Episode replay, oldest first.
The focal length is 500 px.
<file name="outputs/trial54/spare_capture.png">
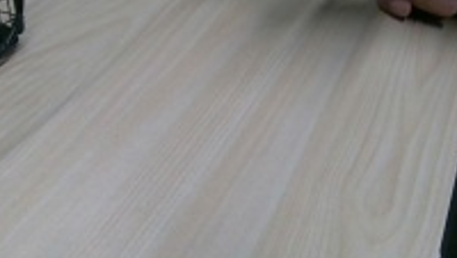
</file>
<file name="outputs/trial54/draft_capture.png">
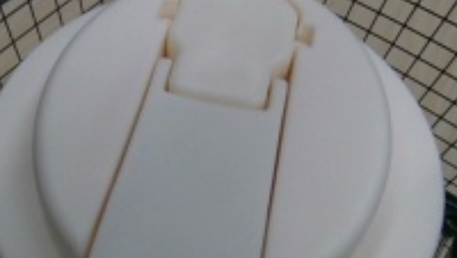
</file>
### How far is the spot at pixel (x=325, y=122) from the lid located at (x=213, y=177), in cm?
Straight line: 2.0 cm.

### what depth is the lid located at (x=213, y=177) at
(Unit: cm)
The camera is 7.0 cm from the lid located at (x=213, y=177).

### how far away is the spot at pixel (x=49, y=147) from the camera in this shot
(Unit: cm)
Looks like 7.0 cm.

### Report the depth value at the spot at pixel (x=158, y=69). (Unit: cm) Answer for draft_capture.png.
Somewhere near 8.0 cm.

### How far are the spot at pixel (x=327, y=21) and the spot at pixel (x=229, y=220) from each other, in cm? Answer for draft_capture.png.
Close to 4.1 cm.

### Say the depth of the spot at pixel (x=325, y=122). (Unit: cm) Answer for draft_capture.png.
Estimated at 7.8 cm.

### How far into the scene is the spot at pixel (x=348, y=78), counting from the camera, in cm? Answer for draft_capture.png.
8.3 cm or so.

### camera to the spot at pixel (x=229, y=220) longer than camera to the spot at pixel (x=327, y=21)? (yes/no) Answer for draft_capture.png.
No.

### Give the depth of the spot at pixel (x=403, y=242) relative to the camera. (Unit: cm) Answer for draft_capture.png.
Estimated at 8.0 cm.

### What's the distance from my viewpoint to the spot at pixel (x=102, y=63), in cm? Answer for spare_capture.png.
Its depth is about 26.4 cm.

